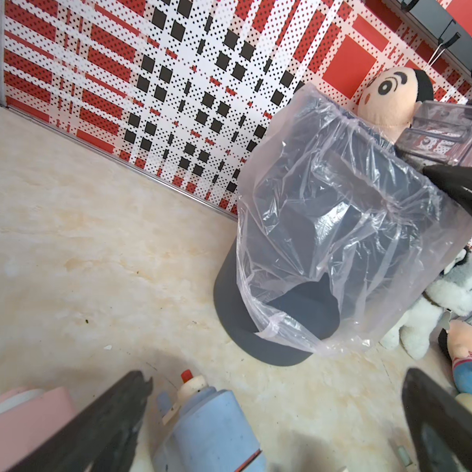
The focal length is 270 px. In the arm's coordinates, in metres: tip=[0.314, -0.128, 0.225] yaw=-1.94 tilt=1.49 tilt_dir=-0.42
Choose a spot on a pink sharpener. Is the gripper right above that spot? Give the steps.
Pink sharpener: at (14, 425)
Going straight down, the gripper lands: below the image
Gap right in the image ≈ -0.089 m
Gap up in the image ≈ 0.021 m
Image right, in the arm's axes = (cos(yaw), sin(yaw)) = (cos(-1.94), sin(-1.94)) = (-0.361, -0.933)
Image up, in the arm's axes = (-sin(yaw), cos(yaw)) = (0.933, -0.361)
Move = gap right × image right + gap up × image up = -0.089 × (-0.361, -0.933) + 0.021 × (0.933, -0.361) = (0.052, 0.075) m
Target = tip + move = (0.314, -0.128) + (0.052, 0.075) = (0.366, -0.053) m
Length of the move = √(0.052² + 0.075²) = 0.091 m
Lined up (within 0.02 m)? 0.091 ≥ 0.02, so no
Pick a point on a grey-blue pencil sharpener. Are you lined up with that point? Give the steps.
Grey-blue pencil sharpener: at (209, 429)
Going straight down, the gripper lands: below the image
Gap right in the image ≈ 0.025 m
Gap up in the image ≈ 0.042 m
Image right, in the arm's axes = (cos(yaw), sin(yaw)) = (cos(-1.94), sin(-1.94)) = (-0.361, -0.933)
Image up, in the arm's axes = (-sin(yaw), cos(yaw)) = (0.933, -0.361)
Move = gap right × image right + gap up × image up = 0.025 × (-0.361, -0.933) + 0.042 × (0.933, -0.361) = (0.030, -0.038) m
Target = tip + move = (0.314, -0.128) + (0.030, -0.038) = (0.344, -0.166) m
Length of the move = √(0.030² + (-0.038)²) = 0.048 m
Lined up (within 0.02 m)? 0.048 ≥ 0.02, so no
